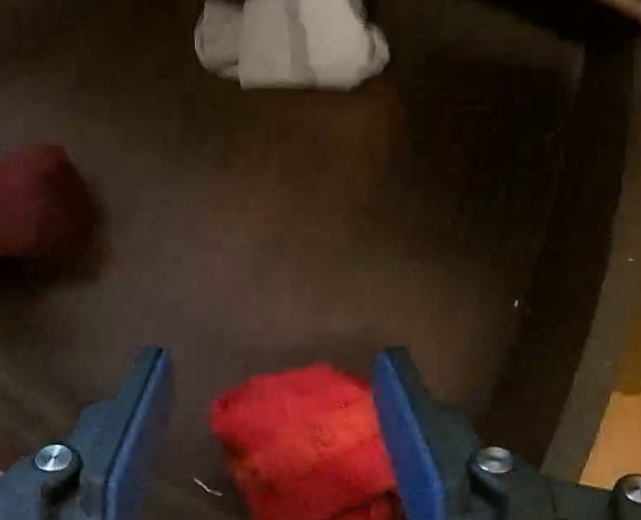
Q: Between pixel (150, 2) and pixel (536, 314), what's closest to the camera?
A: pixel (536, 314)
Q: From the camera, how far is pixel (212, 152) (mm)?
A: 229
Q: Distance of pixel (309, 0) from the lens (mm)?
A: 209
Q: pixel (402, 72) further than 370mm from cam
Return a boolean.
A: false
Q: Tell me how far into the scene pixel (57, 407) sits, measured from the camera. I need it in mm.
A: 194
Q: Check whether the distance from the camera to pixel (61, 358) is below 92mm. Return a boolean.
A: false
